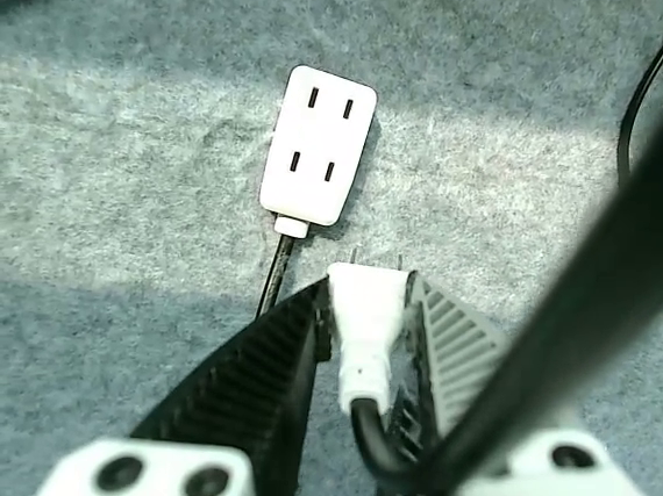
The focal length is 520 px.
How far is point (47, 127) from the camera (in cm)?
17.4
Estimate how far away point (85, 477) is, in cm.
6.8
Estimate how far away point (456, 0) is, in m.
0.197
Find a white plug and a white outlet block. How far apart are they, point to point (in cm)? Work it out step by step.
White plug: at (370, 330), depth ≈ 12.8 cm
White outlet block: at (318, 144), depth ≈ 19.6 cm
Offset across the image ≈ 5.9 cm
Depth offset = 19.6 − 12.8 = 6.8 cm
Straight-line distance = √(offset across the image² + depth offset²) = √(5.9² + 6.8²) = 9.0 cm
